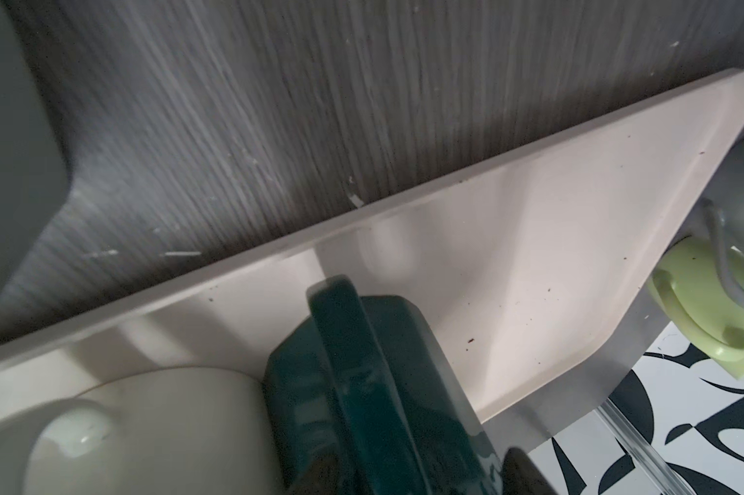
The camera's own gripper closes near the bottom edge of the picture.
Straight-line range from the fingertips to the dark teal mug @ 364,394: 1.0 in.
